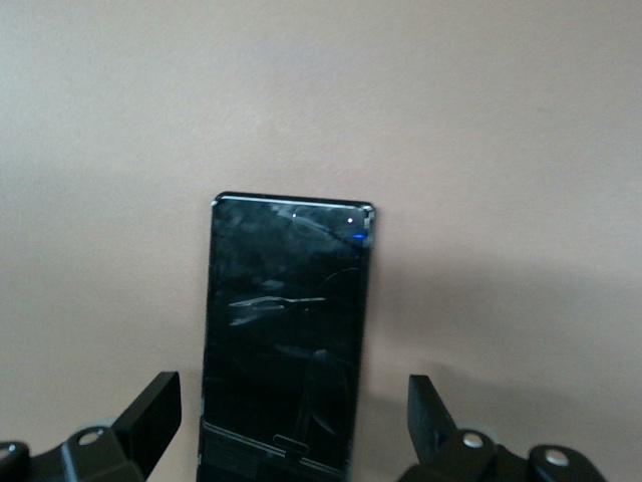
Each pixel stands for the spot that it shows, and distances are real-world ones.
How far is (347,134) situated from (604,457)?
183mm

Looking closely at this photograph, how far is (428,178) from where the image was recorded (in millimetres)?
170

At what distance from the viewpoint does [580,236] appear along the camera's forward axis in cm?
16.5

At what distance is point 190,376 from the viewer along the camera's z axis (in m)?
0.19

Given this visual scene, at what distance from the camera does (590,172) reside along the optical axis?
0.16m

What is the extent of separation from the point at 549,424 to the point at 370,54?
0.18 meters

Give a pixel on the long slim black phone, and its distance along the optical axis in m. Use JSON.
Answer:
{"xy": [287, 331], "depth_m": 0.174}

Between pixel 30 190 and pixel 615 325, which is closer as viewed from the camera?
pixel 615 325

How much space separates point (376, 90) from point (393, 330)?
0.351 feet

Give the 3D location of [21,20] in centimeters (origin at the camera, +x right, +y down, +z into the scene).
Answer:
(-14.4, -10.6, 18.5)

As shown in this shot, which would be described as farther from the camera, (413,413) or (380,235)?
(380,235)

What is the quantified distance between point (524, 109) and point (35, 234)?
23.7 centimetres

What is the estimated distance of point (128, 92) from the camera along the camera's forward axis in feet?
0.60

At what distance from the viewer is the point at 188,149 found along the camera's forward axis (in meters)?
0.18

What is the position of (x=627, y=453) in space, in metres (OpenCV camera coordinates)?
(0.134, 0.093, 0.170)

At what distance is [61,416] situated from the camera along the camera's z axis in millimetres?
199

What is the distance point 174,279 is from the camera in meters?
0.19

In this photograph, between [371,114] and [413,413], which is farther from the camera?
[371,114]
